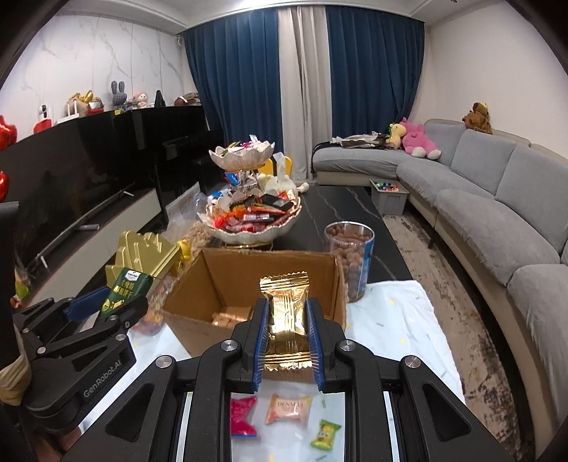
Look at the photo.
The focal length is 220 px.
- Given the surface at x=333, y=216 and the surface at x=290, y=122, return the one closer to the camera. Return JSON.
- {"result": "surface at x=333, y=216"}
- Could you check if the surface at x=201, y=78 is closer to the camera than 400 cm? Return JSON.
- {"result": true}
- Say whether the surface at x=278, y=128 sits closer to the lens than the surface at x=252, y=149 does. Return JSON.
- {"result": false}
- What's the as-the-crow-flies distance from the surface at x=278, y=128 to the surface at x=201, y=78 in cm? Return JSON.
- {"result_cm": 127}
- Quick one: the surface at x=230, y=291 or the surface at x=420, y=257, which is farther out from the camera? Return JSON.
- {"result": "surface at x=420, y=257"}
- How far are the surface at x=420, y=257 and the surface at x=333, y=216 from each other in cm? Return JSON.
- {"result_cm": 76}
